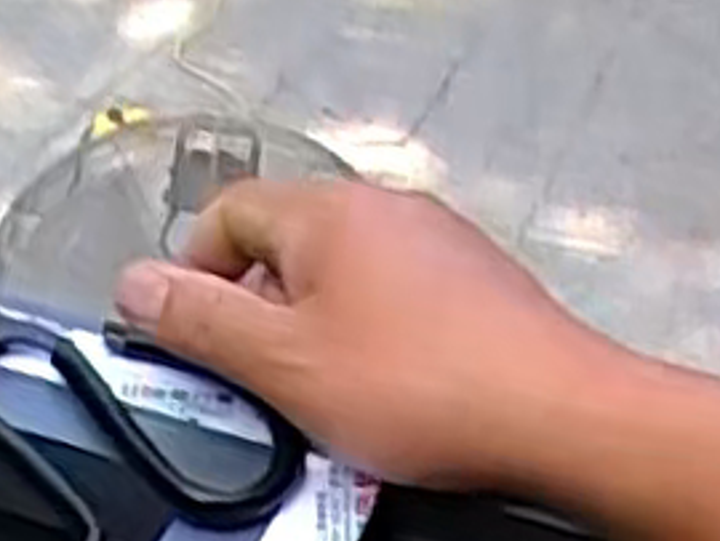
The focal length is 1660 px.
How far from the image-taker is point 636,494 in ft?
1.438

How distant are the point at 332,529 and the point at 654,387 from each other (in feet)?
0.334

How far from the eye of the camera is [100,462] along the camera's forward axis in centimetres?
49.9

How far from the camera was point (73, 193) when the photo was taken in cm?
220.4

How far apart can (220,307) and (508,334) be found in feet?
0.293

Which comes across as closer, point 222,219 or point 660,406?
point 660,406

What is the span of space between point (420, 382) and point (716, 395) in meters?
0.081

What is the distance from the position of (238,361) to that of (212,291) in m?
0.024

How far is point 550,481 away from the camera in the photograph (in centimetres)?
44.7

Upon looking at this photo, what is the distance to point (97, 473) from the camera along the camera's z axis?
0.501 metres

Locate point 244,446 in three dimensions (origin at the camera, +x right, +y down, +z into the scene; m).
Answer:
(-0.035, 0.054, 0.508)

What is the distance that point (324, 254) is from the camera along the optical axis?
481mm

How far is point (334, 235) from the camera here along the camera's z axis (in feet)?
1.601

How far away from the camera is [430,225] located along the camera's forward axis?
1.634 ft

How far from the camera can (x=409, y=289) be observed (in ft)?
1.546

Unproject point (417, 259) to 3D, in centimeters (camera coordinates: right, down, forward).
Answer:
(1.7, -0.3, 48.1)

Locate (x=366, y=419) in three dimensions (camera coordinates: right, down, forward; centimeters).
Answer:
(0.2, 4.2, 46.4)

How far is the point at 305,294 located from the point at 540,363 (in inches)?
2.78

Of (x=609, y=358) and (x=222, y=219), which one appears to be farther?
(x=222, y=219)

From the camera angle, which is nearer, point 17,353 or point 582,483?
point 582,483

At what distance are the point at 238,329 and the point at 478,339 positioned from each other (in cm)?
7.5
